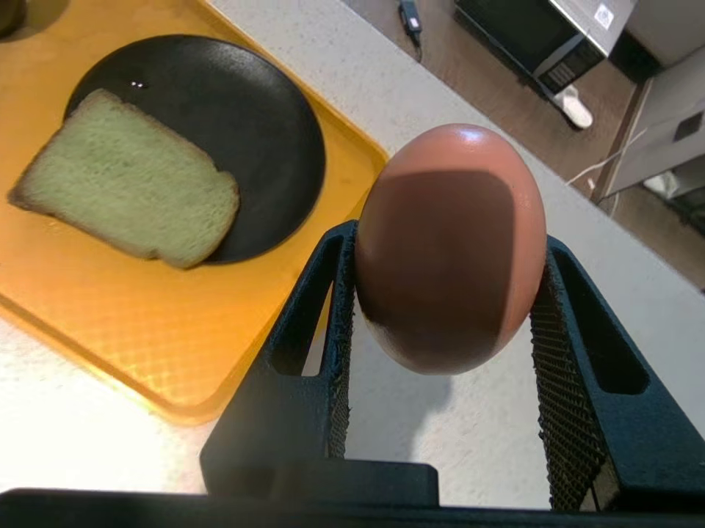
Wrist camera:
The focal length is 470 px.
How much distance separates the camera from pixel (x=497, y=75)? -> 161.1cm.
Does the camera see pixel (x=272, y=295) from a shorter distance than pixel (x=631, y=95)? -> Yes.
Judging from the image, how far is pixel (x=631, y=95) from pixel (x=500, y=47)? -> 66.9cm.
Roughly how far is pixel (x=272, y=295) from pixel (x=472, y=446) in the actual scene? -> 23.3cm.
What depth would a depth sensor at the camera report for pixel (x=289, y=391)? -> 7.8cm.
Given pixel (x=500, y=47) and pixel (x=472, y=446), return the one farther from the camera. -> Pixel (x=500, y=47).
